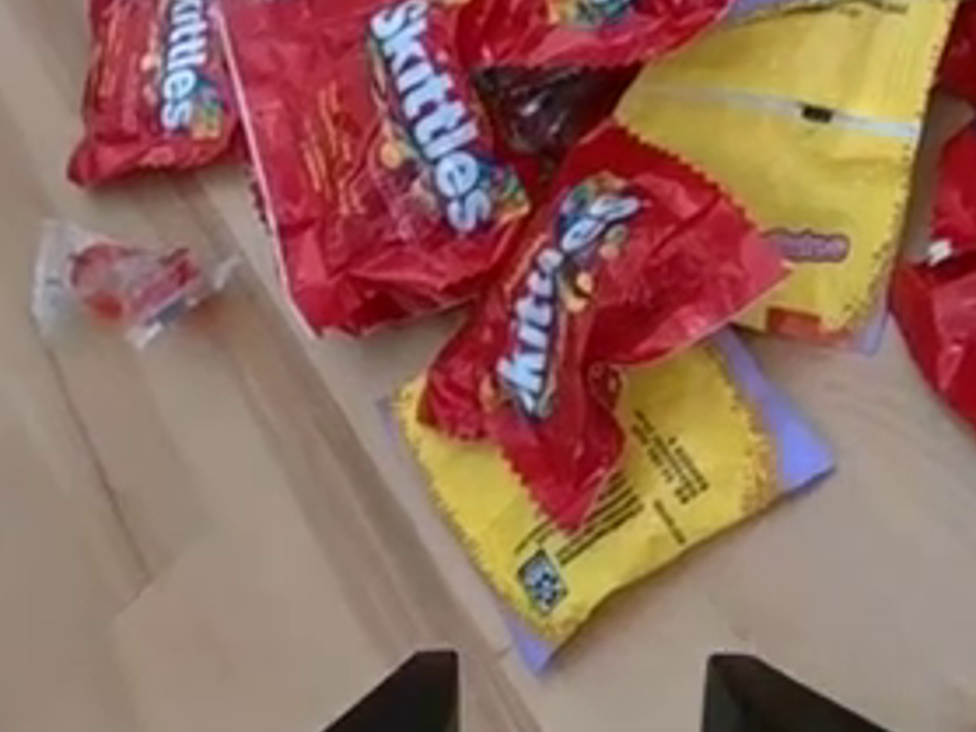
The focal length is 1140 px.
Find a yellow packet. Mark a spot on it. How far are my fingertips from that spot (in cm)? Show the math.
Where the fingertips would meet: at (591, 688), depth ≈ 10.9 cm
Yellow packet: at (781, 103), depth ≈ 23.6 cm
Forward = object depth - fingertip depth = 23.6 - 10.9 = 12.7 cm
Right of the fingertips ≈ 5.2 cm
Down from the fingertips ≈ -10.0 cm
Total distance = √(forward² + right² + down²) = √(12.7² + 5.2² + (-10.0)²) = 17.0 cm
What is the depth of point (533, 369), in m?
0.243
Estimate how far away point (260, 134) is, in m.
0.279
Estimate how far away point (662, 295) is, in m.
0.231
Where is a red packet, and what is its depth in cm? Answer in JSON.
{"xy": [393, 190], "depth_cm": 26.4}
